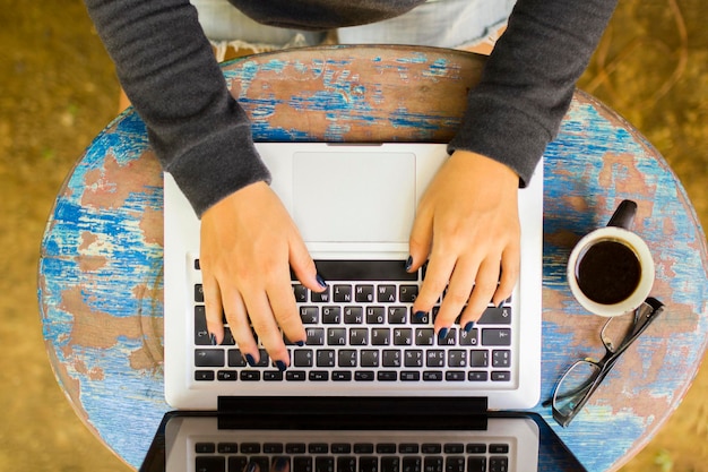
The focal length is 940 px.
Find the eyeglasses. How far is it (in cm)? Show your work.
Location: (599, 369)
Opposite edges: (553, 418), (654, 299)
Span in pixels = sqrt((654 - 553)**2 + (418 - 299)**2) = 156 px
Actual span ~ 13.7 cm
Depth = focal length * actual span / span in pixels = 940 * 13.7 / 156 = 82.6 cm
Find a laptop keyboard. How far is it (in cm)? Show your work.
Location: (368, 336)
Opposite edges: (196, 334), (510, 336)
Span in pixels = sqrt((510 - 196)**2 + (336 - 334)**2) = 314 px
Actual span ~ 27.0 cm
Depth = focal length * actual span / span in pixels = 940 * 27.0 / 314 = 80.8 cm
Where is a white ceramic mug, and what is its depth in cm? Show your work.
Location: (612, 266)
Opposite edges: (599, 315), (628, 200)
Span in pixels = sqrt((628 - 599)**2 + (315 - 200)**2) = 119 px
Actual span ~ 9.9 cm
Depth = focal length * actual span / span in pixels = 940 * 9.9 / 119 = 78.2 cm
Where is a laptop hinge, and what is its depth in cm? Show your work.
Location: (350, 405)
Opposite edges: (218, 405), (485, 405)
Span in pixels = 485 - 218 = 267 px
Actual span ~ 22.9 cm
Depth = focal length * actual span / span in pixels = 940 * 22.9 / 267 = 80.6 cm
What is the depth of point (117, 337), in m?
0.84
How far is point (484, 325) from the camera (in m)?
0.81
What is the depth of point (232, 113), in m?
0.77
